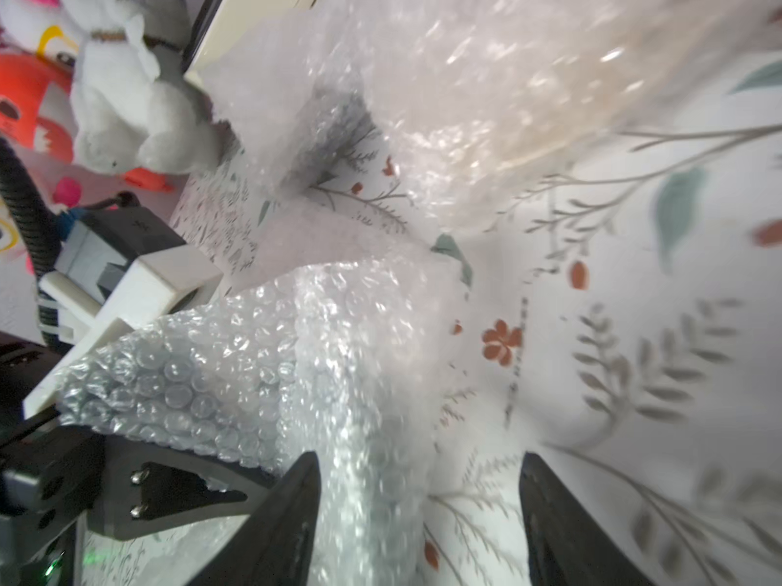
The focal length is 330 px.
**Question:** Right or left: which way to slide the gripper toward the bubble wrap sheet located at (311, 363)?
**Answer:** Left

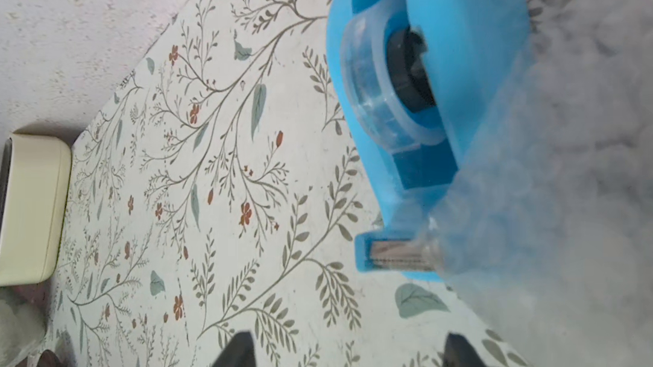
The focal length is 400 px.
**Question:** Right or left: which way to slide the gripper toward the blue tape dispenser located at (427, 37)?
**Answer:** Right

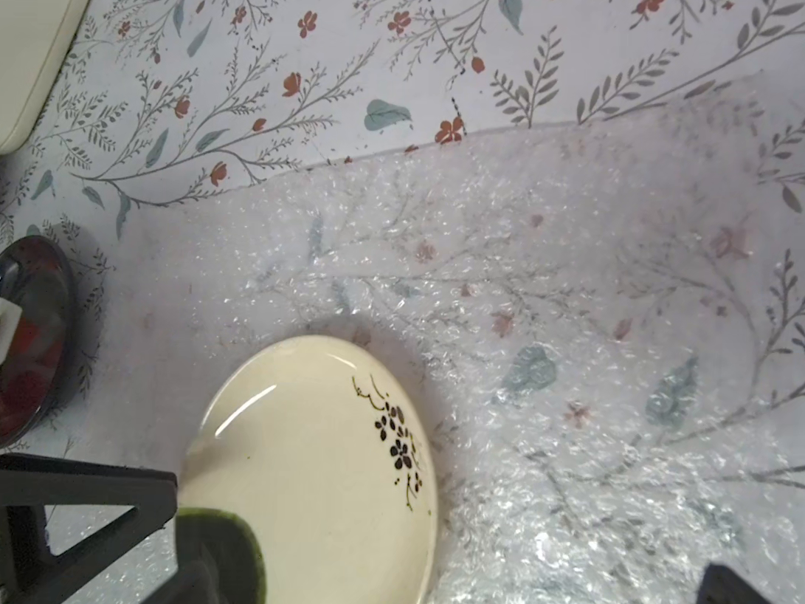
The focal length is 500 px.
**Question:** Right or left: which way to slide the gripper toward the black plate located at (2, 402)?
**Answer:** Left

